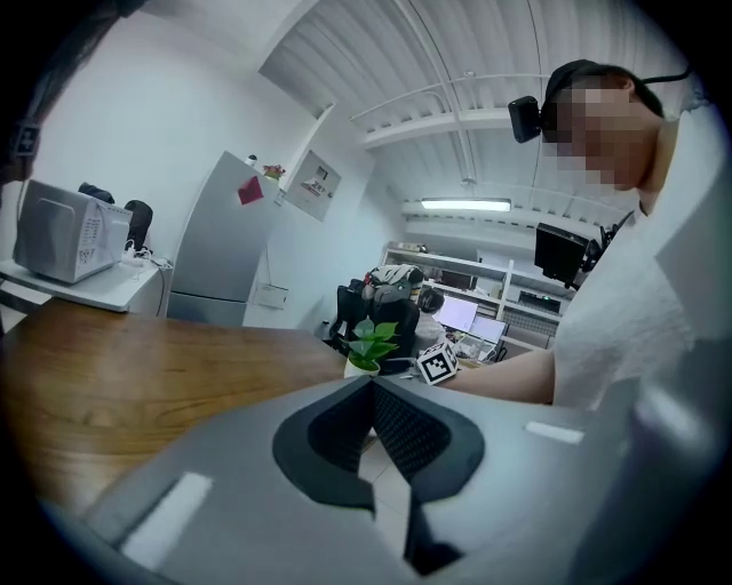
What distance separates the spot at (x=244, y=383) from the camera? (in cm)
32.0

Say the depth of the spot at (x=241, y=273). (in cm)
96.0

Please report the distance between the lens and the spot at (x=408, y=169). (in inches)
83.1

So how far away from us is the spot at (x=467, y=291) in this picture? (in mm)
2044

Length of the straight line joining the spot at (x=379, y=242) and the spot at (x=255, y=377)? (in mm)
2554

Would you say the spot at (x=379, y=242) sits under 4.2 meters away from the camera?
yes

